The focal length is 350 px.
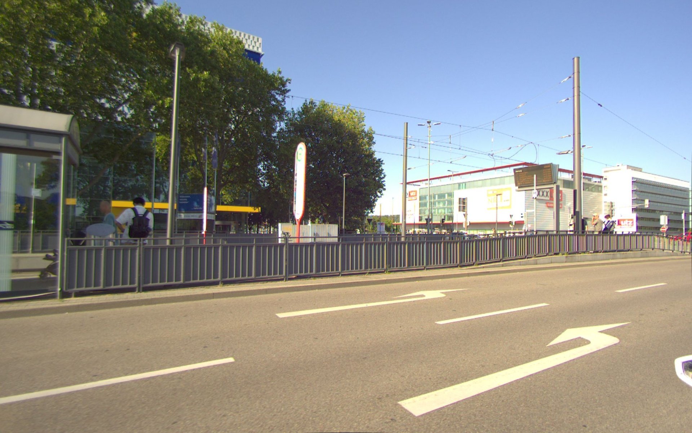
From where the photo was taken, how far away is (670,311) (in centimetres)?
627

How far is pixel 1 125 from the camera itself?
18.1ft

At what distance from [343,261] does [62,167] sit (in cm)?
582

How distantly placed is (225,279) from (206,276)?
47 centimetres

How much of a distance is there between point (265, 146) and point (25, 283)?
101 ft

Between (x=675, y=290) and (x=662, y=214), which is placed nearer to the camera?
(x=675, y=290)

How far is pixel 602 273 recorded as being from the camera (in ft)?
36.9

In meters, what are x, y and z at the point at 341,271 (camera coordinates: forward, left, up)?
(9.16, 0.19, -1.30)

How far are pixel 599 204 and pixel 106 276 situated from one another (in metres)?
68.7

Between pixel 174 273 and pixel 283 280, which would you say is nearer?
pixel 174 273

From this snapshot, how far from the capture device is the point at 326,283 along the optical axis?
7.84 meters

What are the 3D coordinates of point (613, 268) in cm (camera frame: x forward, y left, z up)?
(1272, -950, -169)

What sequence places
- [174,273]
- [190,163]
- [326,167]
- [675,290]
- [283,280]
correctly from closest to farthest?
[174,273]
[283,280]
[675,290]
[190,163]
[326,167]

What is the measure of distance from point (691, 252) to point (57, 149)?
29.6 metres

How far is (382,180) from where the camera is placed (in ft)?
151

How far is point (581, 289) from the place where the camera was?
841 centimetres

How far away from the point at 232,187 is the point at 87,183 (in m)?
20.0

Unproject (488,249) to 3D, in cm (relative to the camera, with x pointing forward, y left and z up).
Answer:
(1194, -472, -98)

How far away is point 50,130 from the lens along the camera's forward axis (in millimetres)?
5850

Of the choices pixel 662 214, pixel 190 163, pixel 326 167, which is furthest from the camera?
pixel 662 214

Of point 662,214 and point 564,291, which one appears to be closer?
point 564,291

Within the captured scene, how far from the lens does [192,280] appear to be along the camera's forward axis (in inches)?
277

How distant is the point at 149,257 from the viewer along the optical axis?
6574mm
